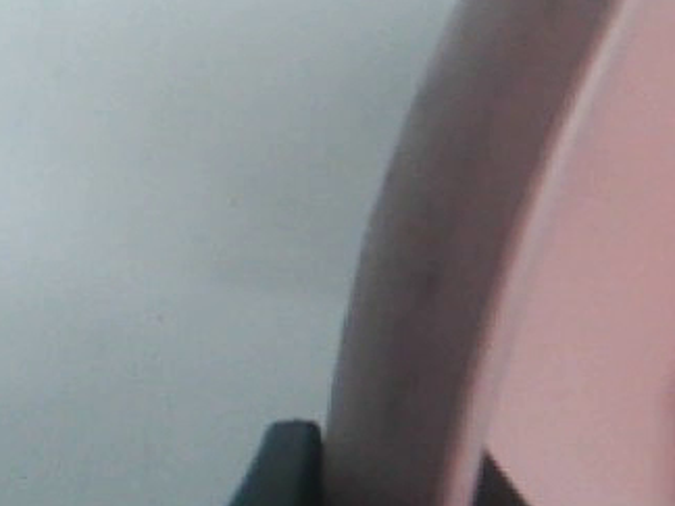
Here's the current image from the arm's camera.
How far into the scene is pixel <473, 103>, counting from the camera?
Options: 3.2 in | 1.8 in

3.2 in

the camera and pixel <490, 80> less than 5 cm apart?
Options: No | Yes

No

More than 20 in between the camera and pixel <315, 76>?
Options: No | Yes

No

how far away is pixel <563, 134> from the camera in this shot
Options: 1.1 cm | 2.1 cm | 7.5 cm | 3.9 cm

7.5 cm

